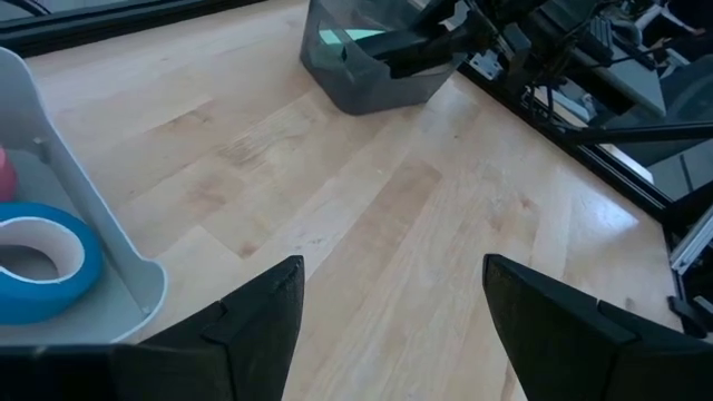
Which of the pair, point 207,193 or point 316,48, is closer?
point 207,193

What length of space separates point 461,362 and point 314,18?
1.273ft

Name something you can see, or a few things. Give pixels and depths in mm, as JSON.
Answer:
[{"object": "blue tape", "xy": [46, 262], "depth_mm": 216}]

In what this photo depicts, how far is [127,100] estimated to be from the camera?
1.035 feet

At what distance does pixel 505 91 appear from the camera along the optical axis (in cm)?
62.8

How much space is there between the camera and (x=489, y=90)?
0.637m

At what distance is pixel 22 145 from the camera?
9.70 inches

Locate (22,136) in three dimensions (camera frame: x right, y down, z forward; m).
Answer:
(-0.227, -0.046, 0.241)

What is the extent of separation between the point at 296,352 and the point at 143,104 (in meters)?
0.254

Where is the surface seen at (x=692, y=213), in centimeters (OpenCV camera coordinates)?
(55.1, 1.5, 59.1)

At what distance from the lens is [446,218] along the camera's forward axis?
1.307 feet

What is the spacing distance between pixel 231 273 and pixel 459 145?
355mm

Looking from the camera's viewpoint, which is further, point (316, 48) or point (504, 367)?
point (316, 48)

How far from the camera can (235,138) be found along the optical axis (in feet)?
1.120

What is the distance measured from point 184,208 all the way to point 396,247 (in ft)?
0.615

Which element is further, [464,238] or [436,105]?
[436,105]

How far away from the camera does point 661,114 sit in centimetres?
79.1

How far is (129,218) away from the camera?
0.258m
